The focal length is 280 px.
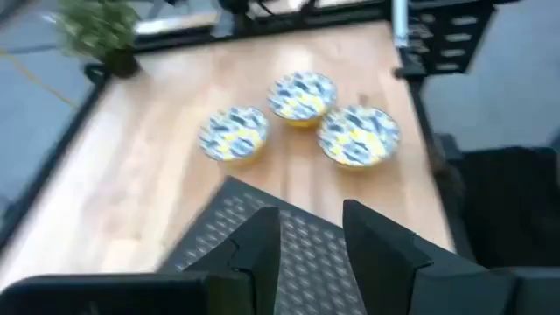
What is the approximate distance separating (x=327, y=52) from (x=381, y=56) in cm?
12.0

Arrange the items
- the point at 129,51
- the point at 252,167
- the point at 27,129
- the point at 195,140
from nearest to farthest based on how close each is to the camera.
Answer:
the point at 252,167 → the point at 195,140 → the point at 129,51 → the point at 27,129

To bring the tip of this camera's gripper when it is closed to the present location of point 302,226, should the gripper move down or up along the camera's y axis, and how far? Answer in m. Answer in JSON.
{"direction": "down", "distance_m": 0.046}

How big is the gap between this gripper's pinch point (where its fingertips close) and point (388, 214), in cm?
34.2

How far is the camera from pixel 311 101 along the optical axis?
522 millimetres

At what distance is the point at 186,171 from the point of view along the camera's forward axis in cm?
51.9

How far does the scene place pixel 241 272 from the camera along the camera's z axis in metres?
0.058

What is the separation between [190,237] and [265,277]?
0.245 m

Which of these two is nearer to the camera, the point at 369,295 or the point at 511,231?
the point at 369,295

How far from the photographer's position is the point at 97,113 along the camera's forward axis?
0.662m

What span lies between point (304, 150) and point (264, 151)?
0.072 meters

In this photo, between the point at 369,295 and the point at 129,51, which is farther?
the point at 129,51

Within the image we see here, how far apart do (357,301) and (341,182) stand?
0.784 ft

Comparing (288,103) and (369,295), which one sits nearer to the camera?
(369,295)

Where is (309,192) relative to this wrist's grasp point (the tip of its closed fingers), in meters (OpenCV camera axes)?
(0.033, 0.032, 0.346)

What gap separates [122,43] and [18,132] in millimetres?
2116

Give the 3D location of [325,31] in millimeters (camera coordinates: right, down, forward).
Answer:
(108, -326, 711)

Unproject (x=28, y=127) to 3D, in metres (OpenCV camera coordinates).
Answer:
(-1.868, -0.243, 2.061)

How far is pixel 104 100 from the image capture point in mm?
688

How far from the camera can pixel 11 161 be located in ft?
6.139

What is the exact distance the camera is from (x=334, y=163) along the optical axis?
48.1cm

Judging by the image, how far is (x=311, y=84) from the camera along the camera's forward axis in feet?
1.768

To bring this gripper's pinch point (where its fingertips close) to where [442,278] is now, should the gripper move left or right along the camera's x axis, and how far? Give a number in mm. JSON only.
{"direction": "right", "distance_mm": 18}

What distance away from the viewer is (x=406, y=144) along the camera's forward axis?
478mm

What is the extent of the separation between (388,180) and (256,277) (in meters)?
0.418

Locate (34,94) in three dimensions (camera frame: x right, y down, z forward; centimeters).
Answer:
(-203.5, -53.7, 230.1)

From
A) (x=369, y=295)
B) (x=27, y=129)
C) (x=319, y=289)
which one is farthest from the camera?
(x=27, y=129)
